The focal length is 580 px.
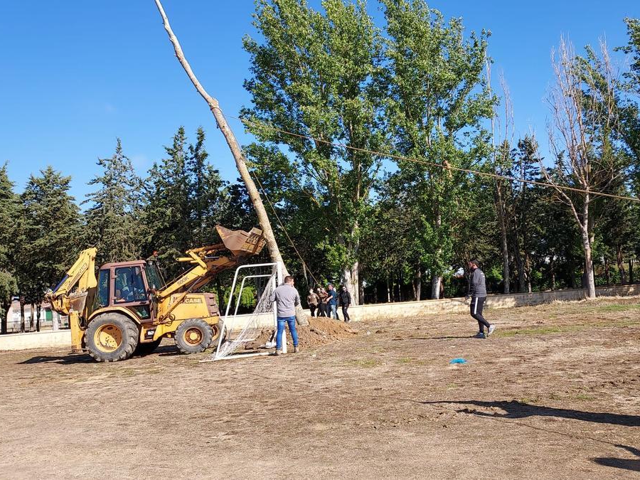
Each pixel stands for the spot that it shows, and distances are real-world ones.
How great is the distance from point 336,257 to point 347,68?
32.3 ft

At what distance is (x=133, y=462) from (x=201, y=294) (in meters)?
10.4

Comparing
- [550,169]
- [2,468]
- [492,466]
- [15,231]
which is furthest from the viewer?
[550,169]

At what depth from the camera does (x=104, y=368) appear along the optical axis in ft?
44.3

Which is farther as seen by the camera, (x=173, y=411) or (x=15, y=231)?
(x=15, y=231)

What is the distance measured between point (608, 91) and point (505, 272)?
39.8ft

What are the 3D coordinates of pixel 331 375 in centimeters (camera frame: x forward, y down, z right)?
(996, 234, 21)

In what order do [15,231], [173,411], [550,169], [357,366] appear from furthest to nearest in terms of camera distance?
[550,169]
[15,231]
[357,366]
[173,411]

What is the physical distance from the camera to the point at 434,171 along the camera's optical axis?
30945 millimetres

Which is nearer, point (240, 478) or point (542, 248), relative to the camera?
point (240, 478)

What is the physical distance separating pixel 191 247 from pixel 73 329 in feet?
63.9

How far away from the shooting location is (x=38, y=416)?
27.3 feet

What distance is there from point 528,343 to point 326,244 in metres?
19.1

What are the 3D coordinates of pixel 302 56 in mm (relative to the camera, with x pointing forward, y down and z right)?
(30078, -9534, -881)

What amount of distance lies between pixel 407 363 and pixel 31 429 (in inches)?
240

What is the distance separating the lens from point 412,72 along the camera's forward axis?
30.5 m

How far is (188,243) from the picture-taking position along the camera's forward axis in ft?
113

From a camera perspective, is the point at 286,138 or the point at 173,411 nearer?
the point at 173,411

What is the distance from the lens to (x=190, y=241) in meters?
34.6

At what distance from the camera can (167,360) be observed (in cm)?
1426

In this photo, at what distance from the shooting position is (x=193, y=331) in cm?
1547

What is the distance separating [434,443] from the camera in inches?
211

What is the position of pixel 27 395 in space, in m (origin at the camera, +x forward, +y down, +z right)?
(10.42, 2.71, -5.07)
